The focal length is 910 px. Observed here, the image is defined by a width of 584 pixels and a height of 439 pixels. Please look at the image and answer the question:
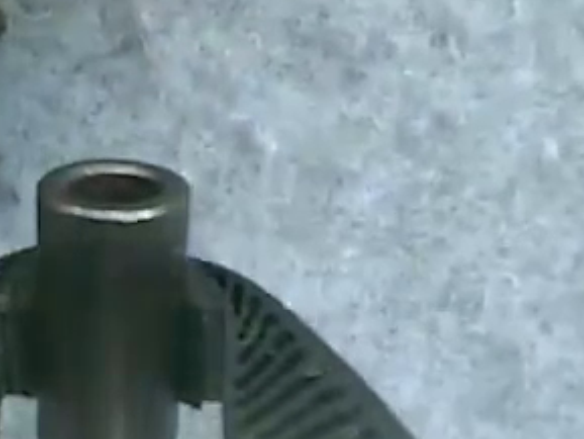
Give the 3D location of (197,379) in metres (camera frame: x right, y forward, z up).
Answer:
(-0.012, 0.113, -0.019)

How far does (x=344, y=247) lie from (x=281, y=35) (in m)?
0.037

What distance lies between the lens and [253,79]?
15.2 cm

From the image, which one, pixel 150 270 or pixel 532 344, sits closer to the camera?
pixel 150 270

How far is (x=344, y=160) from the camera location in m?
0.153

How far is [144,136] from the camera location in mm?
151

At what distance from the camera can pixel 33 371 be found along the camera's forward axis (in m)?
0.113

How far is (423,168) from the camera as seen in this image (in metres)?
0.153

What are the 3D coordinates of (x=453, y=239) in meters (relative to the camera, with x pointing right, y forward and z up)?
(0.026, 0.154, -0.003)

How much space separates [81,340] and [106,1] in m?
0.067

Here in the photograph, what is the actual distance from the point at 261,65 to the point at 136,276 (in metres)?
0.057

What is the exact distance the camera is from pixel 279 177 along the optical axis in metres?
0.152

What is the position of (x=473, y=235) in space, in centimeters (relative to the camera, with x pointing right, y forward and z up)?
(3.0, 15.4, -0.2)

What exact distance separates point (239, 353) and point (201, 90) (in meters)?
0.058

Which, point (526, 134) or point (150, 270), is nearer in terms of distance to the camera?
point (150, 270)

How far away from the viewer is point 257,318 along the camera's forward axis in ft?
0.374

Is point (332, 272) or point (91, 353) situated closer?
point (91, 353)

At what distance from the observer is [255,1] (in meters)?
0.152

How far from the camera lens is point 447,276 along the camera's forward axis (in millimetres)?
153

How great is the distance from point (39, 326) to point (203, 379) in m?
0.021

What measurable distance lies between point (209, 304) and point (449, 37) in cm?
6.8
